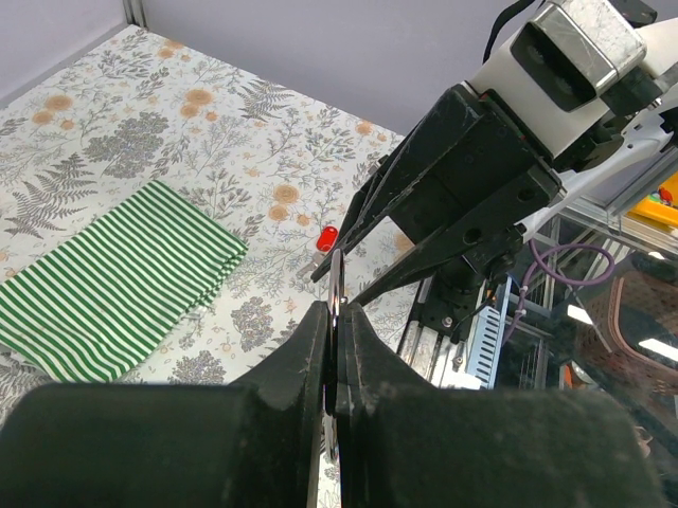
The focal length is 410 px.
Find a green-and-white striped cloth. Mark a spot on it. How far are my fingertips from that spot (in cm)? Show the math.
Where the fingertips would meet: at (331, 311), depth ≈ 14.9 cm
Green-and-white striped cloth: at (88, 311), depth ≈ 48.3 cm
Forward = object depth − fingertip depth = 48.3 − 14.9 = 33.4 cm
Right of the fingertips ≈ -29.6 cm
Down from the fingertips ≈ 4.3 cm
Total distance = √(forward² + right² + down²) = √(33.4² + (-29.6)² + 4.3²) = 44.8 cm
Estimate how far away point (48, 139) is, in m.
0.62
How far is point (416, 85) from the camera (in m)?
0.75
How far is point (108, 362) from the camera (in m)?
0.45
